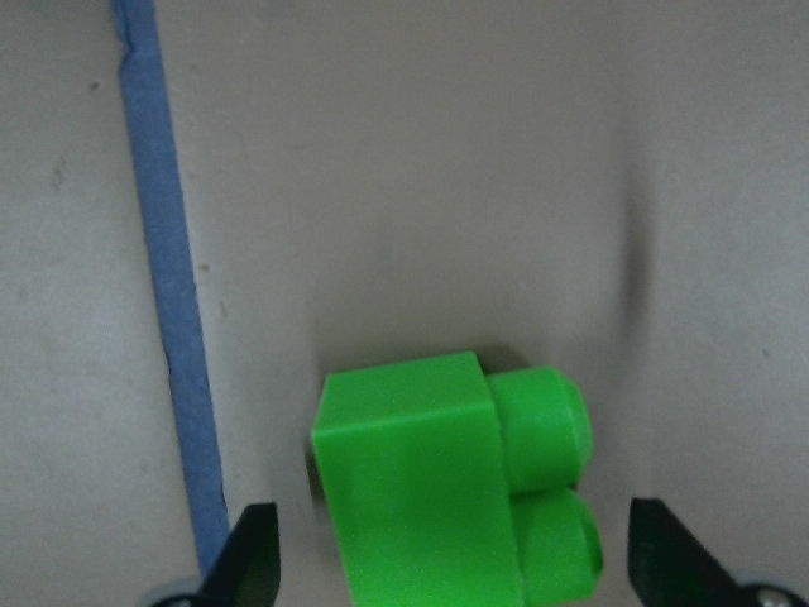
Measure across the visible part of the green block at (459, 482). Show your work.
True size: about 5.5 cm
Edges: (325, 493), (579, 473)
Size in the image = sqrt((579 - 325)^2 + (493 - 473)^2) = 255 px
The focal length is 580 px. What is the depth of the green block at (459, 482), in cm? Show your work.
Distance = focal length * true size / size in the image = 580 * 5.5 / 255 = 12.5 cm
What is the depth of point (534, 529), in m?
0.132
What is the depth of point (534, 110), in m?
0.131
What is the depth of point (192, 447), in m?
0.155
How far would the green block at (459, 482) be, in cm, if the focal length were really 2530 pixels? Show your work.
Distance = focal length * true size / size in the image = 2530 * 5.5 / 255 = 54.6 cm
